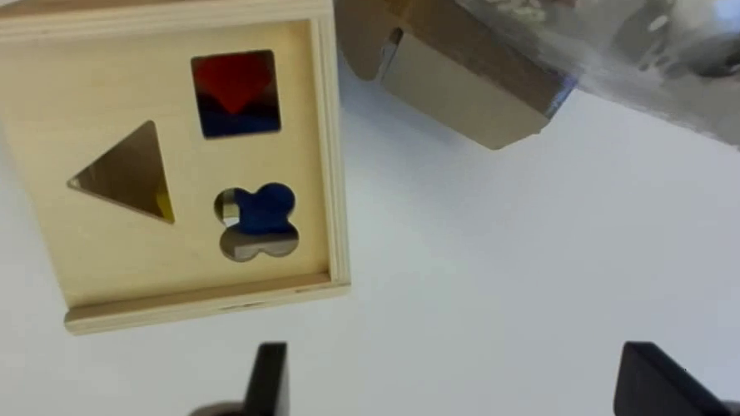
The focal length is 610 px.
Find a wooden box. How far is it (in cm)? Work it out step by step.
Pixel: (191, 170)
Edge pixels: (17, 167), (339, 140)
Span in pixels = sqrt((339 - 17)**2 + (167 - 140)**2) = 323 px
Physical span ~ 13.6 cm
Depth = focal length * physical span / span in pixels = 610 * 13.6 / 323 = 25.7 cm
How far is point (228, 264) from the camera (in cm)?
29.2
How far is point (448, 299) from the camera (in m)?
0.49
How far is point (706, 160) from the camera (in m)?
0.47
